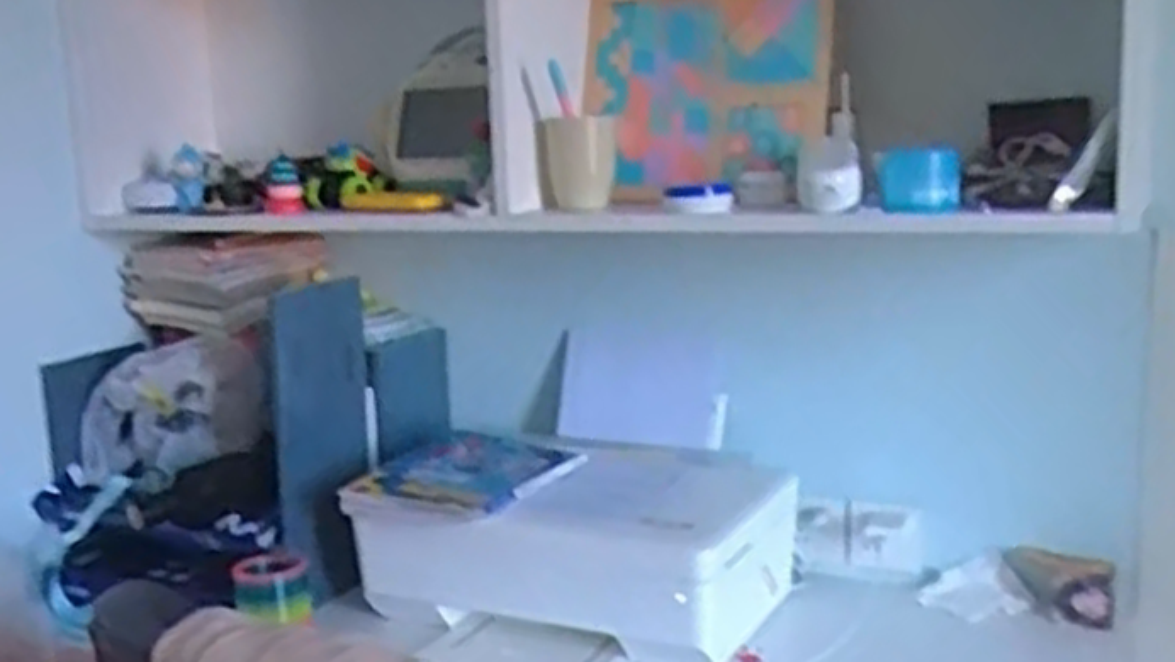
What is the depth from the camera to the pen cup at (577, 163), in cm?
136.8
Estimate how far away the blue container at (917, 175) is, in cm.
118.5
